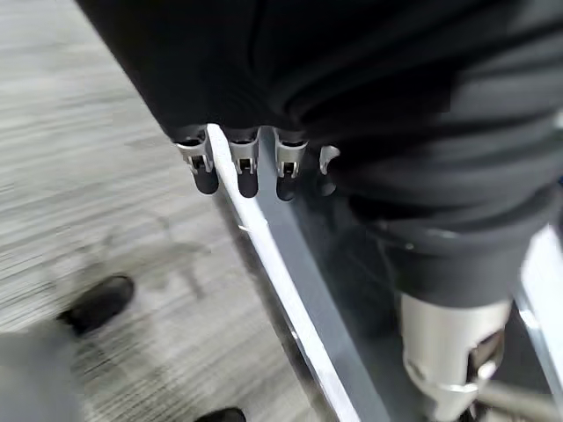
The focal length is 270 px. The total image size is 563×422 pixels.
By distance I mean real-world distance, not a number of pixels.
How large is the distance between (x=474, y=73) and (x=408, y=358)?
0.068 meters

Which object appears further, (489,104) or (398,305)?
(398,305)

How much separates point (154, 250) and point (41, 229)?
20.2 centimetres

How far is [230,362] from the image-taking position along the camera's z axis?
637mm

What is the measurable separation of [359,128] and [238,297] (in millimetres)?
650

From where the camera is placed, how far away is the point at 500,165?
51 mm

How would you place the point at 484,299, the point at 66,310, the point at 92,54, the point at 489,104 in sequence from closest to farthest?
the point at 489,104 < the point at 484,299 < the point at 66,310 < the point at 92,54

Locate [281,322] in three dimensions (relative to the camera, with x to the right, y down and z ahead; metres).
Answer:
(-0.017, 0.243, 0.701)

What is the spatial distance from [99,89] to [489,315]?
2.571 feet

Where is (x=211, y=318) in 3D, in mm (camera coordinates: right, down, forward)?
(-175, 211, 633)

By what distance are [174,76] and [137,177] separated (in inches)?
24.53

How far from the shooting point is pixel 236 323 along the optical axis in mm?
654

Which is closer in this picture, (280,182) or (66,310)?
(280,182)

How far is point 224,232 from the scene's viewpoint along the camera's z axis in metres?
0.672

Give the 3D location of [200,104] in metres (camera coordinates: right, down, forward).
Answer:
(-0.026, -0.037, 0.082)

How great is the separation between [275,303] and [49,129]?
621mm

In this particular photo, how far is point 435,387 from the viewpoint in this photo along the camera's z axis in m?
0.071

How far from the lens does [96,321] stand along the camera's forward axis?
1.686 ft

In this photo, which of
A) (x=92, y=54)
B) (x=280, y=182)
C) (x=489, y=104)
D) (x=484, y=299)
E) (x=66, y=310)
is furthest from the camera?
(x=92, y=54)

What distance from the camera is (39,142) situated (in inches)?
21.61

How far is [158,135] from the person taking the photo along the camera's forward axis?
64.2 centimetres

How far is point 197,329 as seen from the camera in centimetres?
61.7

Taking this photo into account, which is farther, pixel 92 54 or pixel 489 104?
pixel 92 54
